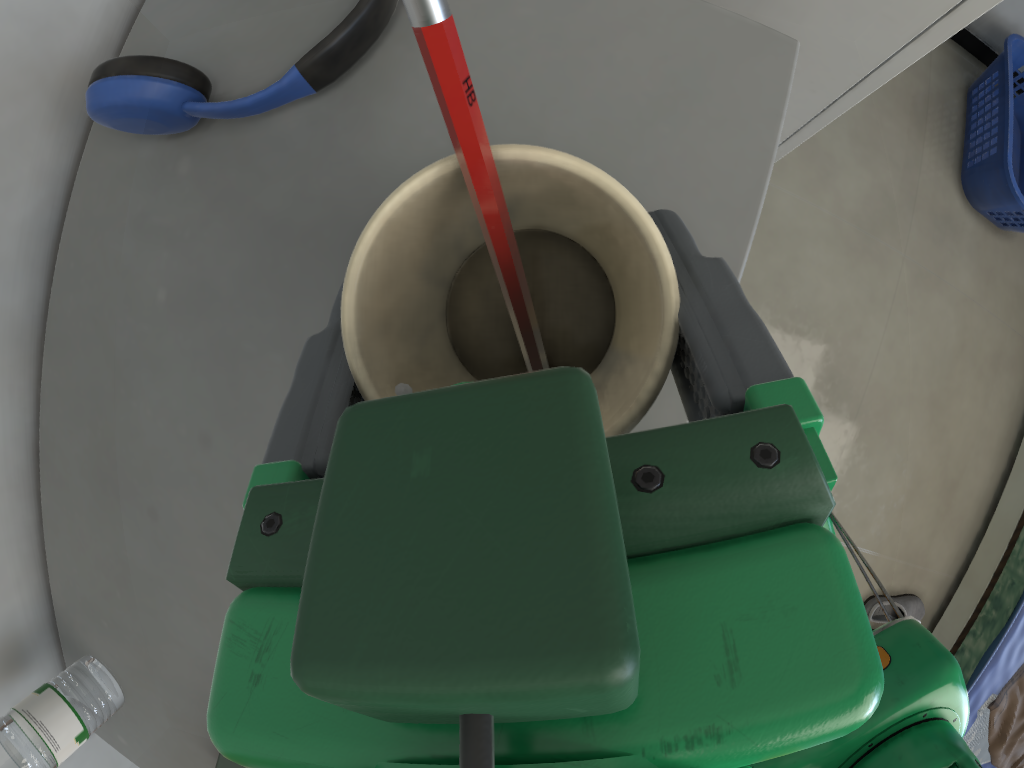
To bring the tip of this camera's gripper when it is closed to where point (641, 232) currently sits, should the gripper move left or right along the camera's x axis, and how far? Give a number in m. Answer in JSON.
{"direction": "right", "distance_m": 0.029}

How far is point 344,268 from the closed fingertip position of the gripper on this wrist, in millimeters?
126

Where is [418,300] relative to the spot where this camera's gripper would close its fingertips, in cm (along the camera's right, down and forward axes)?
(-3.2, 0.6, 1.1)

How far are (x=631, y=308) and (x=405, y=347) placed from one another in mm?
71

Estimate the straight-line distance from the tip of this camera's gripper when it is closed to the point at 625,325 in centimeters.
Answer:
4.3

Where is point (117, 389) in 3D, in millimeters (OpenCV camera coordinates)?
(-268, 4, 272)

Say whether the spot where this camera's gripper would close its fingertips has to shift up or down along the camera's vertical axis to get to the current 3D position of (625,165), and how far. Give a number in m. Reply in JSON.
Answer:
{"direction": "up", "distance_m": 0.070}

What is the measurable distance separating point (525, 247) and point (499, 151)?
9.0 centimetres

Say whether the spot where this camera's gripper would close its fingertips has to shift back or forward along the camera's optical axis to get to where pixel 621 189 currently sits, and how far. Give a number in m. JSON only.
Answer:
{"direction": "back", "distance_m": 0.049}

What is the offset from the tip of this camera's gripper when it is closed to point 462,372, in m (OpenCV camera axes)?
(-0.020, 0.029, 0.042)

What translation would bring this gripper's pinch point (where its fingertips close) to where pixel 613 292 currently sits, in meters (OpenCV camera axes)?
(0.039, -0.002, 0.039)

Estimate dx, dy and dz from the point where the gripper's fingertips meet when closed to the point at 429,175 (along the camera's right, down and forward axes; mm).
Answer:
(-20, -15, -45)

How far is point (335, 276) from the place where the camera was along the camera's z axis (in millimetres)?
245

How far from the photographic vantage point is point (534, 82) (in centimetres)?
22.1

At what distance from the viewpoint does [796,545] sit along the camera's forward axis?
0.06m

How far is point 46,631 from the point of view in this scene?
0.32m

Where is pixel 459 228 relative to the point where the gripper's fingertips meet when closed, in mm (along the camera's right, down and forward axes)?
(-18, -17, 5)

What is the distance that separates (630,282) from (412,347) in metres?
0.07

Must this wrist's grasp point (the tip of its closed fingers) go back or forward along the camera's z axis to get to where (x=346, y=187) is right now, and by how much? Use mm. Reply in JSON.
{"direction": "forward", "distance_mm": 83}

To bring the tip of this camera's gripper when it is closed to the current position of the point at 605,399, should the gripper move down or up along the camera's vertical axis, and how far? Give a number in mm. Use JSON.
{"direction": "down", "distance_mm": 38}
